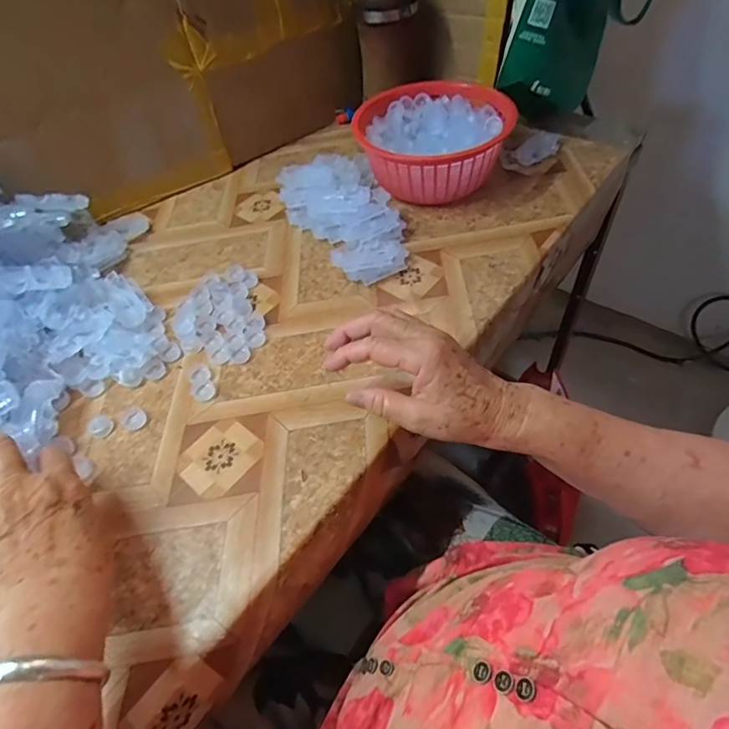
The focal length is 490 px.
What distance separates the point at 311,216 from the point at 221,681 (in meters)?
0.471

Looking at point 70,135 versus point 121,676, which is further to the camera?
point 70,135

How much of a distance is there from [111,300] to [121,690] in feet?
1.203

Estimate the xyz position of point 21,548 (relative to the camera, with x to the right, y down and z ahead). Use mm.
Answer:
(-199, 107, 285)

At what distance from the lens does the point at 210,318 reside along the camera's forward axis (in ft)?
1.663

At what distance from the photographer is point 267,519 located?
1.206ft

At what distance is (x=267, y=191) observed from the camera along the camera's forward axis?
26.10 inches

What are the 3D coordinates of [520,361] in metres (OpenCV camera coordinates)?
(0.477, -0.009, 1.498)

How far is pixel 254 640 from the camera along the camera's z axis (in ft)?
1.117

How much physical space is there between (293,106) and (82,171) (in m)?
0.306

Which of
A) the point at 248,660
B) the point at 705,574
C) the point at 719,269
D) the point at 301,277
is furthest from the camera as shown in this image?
the point at 719,269

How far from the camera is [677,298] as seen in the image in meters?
1.413

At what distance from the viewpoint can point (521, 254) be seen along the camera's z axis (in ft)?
1.757

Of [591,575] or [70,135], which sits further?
[70,135]

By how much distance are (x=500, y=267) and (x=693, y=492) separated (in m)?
0.285

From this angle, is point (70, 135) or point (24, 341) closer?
point (24, 341)

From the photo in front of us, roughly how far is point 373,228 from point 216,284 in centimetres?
18.6

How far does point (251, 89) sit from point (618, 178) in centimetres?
52.8

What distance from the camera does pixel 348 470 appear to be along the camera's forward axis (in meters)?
0.388

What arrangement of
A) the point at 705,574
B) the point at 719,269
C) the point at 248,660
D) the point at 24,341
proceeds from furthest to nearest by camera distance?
1. the point at 719,269
2. the point at 24,341
3. the point at 248,660
4. the point at 705,574

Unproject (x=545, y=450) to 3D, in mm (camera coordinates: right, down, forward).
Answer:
(130, 62, 352)

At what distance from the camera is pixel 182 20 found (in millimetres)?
569

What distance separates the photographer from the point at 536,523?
101.8cm
